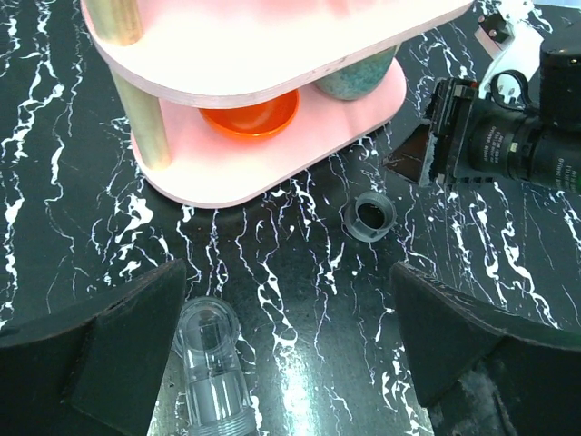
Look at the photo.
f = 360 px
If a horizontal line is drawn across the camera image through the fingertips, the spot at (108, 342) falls below it.
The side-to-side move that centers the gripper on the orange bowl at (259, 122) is 36 mm to the left.
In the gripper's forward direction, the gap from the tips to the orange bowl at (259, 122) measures 257 mm.
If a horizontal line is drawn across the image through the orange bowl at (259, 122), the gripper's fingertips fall below it.
